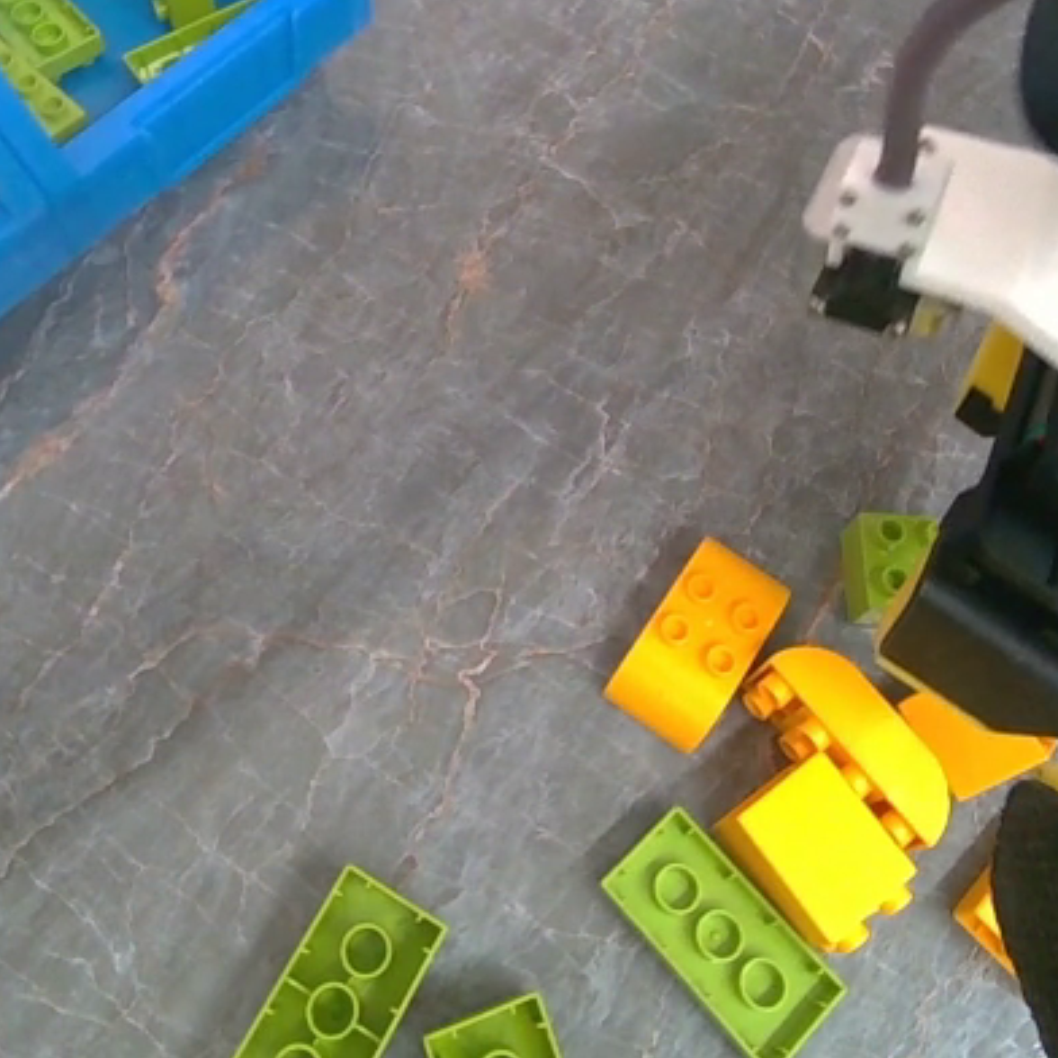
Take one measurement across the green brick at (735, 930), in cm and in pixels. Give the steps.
Real size: about 3.2 cm
Edges: (682, 979), (768, 901)
Size in pixels = sqrt((768 - 682)^2 + (979 - 901)^2) = 116 px
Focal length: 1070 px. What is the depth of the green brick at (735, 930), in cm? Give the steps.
Distance = focal length * real size / size in pixels = 1070 * 3.2 / 116 = 29.5 cm
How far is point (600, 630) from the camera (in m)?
0.339
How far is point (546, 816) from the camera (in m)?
0.313
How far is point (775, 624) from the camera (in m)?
0.341
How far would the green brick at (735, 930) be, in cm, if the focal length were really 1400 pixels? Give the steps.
Distance = focal length * real size / size in pixels = 1400 * 3.2 / 116 = 38.6 cm
